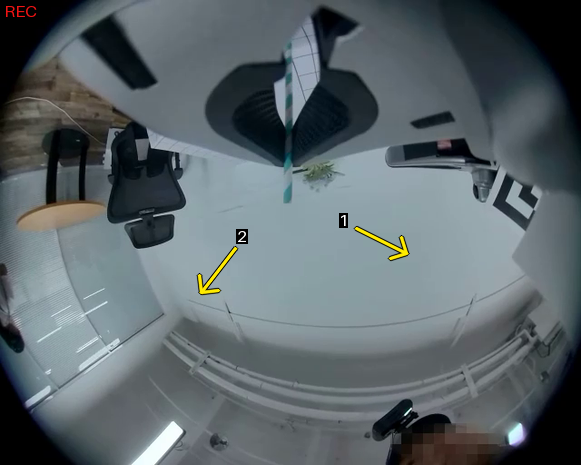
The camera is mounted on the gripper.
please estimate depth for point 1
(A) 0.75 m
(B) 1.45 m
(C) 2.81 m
(A) 0.75 m
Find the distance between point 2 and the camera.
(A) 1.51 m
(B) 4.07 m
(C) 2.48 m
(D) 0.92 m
(A) 1.51 m
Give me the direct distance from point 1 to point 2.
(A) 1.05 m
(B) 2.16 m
(B) 2.16 m
